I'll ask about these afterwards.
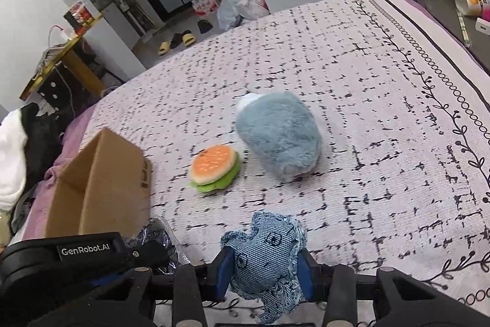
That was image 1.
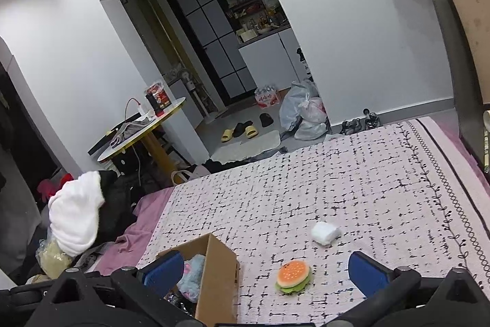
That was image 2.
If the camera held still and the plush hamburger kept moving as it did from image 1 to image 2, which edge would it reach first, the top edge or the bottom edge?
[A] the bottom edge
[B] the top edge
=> A
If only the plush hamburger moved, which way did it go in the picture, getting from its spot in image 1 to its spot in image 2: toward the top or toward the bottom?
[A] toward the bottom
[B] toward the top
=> A
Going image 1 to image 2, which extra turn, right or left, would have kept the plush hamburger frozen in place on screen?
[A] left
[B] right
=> B
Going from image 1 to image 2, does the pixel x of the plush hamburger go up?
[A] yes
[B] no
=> A
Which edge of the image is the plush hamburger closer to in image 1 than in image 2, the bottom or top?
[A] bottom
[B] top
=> B
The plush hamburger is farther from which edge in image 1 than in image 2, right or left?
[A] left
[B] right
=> B
